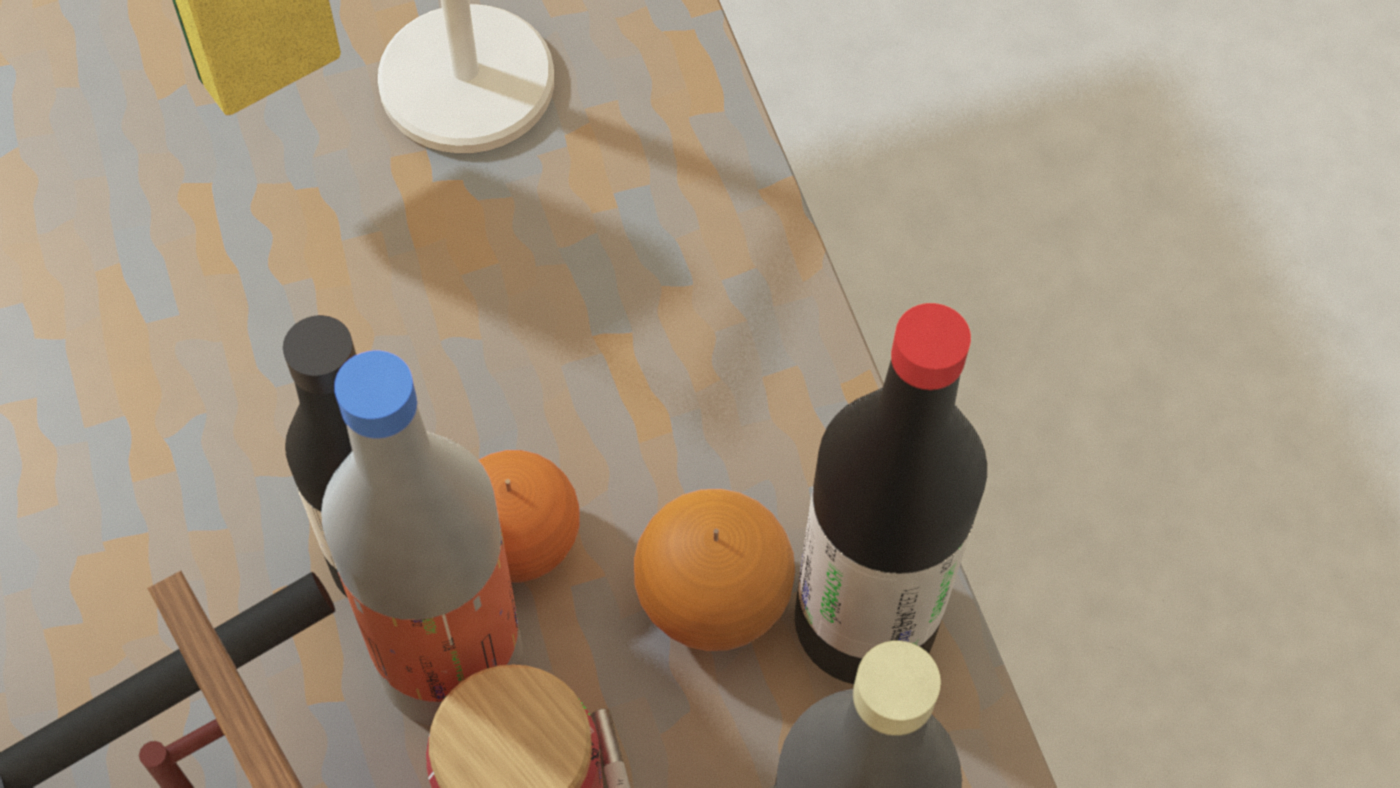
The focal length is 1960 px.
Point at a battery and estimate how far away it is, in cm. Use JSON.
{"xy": [610, 749], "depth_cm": 99.3}
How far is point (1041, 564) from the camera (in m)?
1.92
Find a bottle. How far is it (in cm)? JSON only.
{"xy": [416, 543], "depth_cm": 82.9}
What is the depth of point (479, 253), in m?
1.14
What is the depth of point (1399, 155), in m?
2.16
